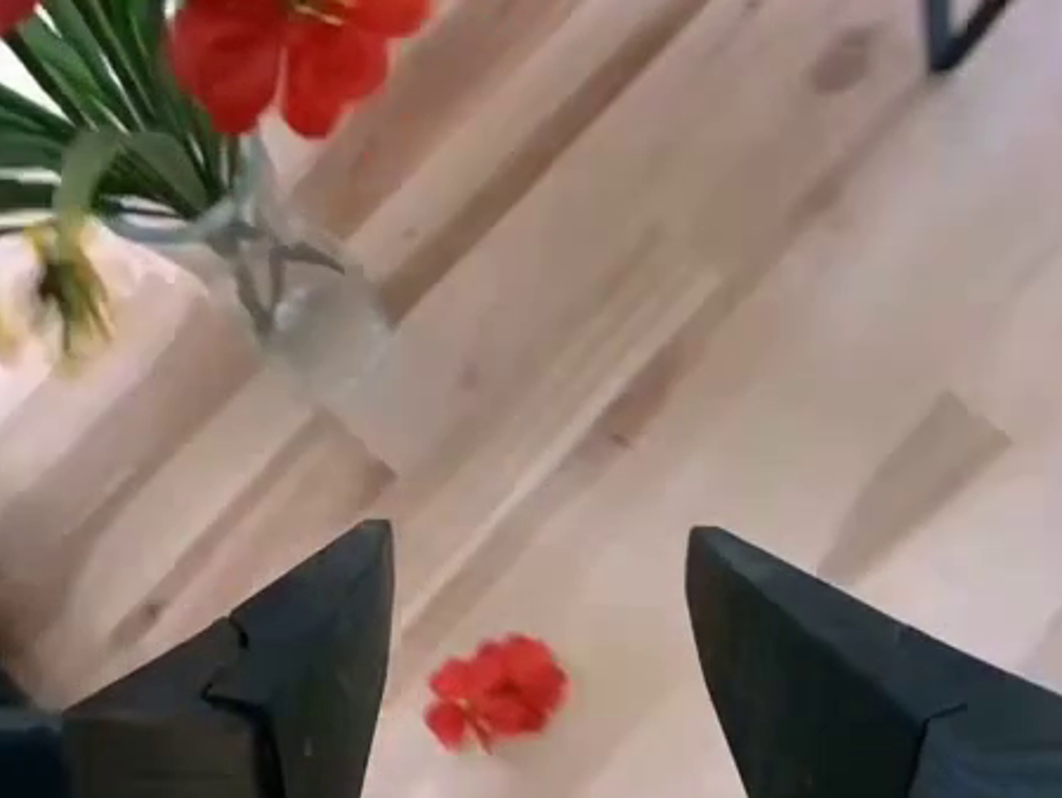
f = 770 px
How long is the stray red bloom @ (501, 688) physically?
about 5.3 cm
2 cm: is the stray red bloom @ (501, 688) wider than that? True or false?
true
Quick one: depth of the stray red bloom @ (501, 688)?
about 28.4 cm
